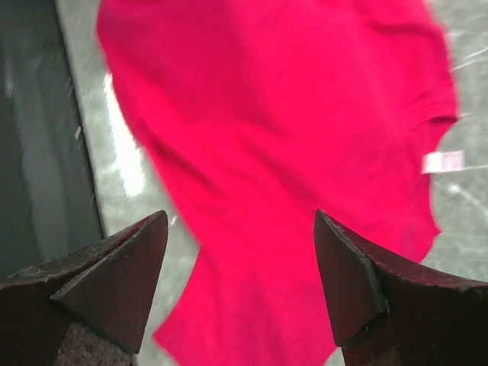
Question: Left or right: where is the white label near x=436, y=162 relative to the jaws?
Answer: Right!

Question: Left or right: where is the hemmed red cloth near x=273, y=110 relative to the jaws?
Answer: Right!

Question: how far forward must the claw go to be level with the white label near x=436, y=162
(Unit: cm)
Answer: 18.1 centimetres along the approach axis.

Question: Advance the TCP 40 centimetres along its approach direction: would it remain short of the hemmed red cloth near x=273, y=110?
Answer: Nope

